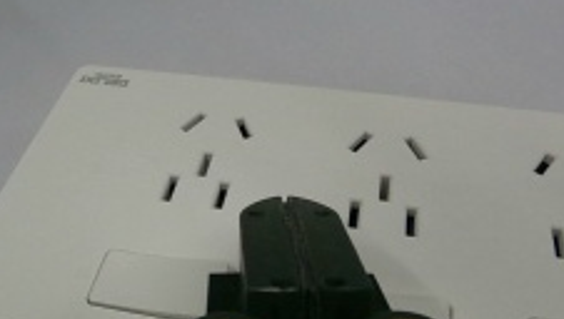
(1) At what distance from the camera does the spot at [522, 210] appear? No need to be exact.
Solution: 13cm
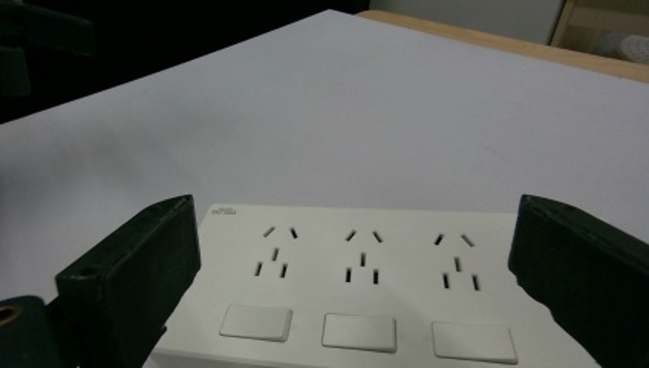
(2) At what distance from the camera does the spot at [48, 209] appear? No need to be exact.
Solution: 24cm
